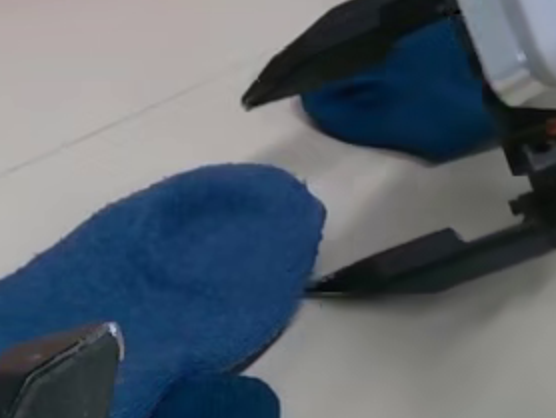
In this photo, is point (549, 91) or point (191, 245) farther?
point (191, 245)

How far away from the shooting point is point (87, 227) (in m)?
0.258

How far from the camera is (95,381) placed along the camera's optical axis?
9.1 cm

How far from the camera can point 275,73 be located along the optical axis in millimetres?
263

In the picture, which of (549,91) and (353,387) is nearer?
(549,91)

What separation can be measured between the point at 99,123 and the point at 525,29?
0.205 metres

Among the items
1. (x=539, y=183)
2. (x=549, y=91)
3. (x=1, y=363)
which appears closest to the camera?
(x=1, y=363)

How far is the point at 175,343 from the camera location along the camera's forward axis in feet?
0.715

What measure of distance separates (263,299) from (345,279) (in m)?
0.029

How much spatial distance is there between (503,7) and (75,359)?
12.7 cm

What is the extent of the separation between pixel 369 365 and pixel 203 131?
13.4 cm

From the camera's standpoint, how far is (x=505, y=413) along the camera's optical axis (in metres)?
0.221

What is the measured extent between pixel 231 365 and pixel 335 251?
0.220ft

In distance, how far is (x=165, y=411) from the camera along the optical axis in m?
0.198

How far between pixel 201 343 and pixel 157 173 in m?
0.101

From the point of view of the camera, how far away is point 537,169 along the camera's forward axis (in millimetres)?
207

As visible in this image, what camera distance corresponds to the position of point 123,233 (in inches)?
9.86

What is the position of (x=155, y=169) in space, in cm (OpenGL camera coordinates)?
(-4.7, 1.5, -30.5)

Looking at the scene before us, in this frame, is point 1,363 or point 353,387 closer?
point 1,363

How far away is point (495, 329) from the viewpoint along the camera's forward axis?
9.70 inches

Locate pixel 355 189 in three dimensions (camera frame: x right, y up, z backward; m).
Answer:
(0.029, 0.007, -0.299)

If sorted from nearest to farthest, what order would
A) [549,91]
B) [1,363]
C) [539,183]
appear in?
[1,363]
[549,91]
[539,183]

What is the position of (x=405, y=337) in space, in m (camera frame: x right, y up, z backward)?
(0.040, -0.040, -0.243)
